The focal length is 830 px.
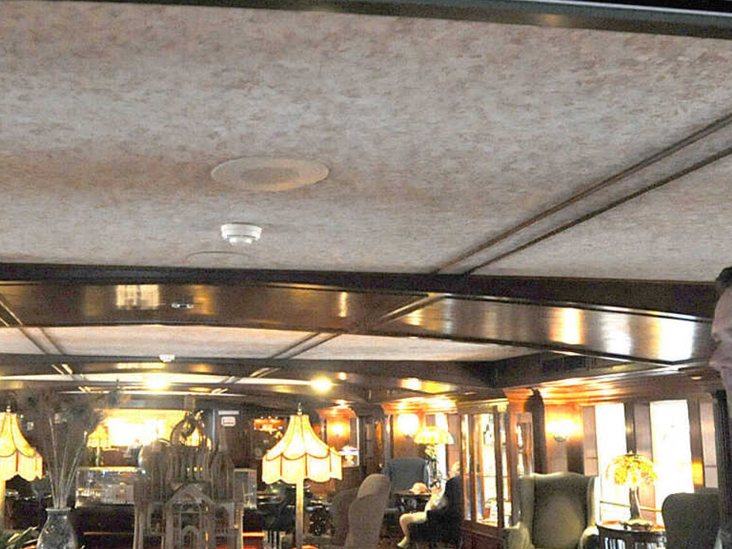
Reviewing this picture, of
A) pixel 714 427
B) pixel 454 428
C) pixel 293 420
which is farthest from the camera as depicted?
pixel 454 428

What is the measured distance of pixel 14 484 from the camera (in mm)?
14271

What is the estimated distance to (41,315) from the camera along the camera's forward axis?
15.8ft

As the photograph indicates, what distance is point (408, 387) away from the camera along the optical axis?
10.5 m

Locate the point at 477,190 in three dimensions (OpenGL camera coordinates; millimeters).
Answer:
(341, 256, -2641)

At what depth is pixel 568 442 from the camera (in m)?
8.89

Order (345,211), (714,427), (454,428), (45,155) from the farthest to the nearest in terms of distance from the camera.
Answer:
(454,428) → (714,427) → (345,211) → (45,155)

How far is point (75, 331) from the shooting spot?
6595 millimetres

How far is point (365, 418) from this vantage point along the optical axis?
14.8 metres

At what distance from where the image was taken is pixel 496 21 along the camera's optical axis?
1218 millimetres

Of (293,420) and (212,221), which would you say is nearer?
(212,221)

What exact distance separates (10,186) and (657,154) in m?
1.93

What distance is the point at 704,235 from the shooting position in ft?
10.9

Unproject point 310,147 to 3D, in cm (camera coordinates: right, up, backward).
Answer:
(-15, 33, -223)

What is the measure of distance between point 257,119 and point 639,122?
91 cm

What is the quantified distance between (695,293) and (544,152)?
2.52 meters

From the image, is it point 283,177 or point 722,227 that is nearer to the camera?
point 283,177

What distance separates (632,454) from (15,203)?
22.4 feet

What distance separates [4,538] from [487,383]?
6075 millimetres

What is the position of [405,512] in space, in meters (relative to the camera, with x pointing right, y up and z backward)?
(0.61, -3.72, -12.65)

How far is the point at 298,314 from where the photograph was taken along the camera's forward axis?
4.79 metres

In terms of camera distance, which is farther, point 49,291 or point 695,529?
point 695,529

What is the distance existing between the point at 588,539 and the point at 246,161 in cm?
644
